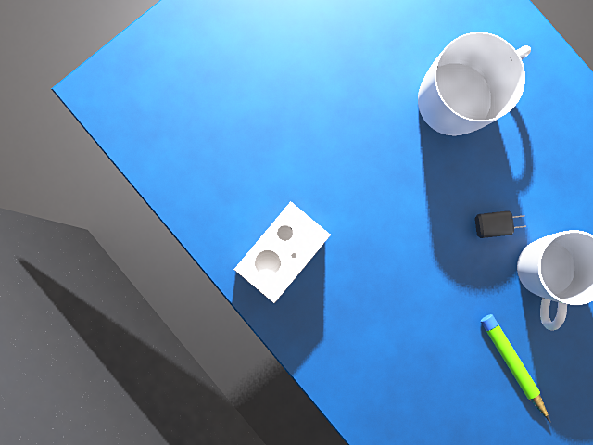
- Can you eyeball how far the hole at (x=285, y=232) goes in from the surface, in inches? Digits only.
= 0.7
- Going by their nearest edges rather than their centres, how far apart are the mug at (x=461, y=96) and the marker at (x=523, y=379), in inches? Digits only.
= 8.6
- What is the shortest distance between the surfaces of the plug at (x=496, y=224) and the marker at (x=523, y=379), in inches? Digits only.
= 3.6
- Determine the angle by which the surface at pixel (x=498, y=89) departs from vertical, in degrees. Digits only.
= 4
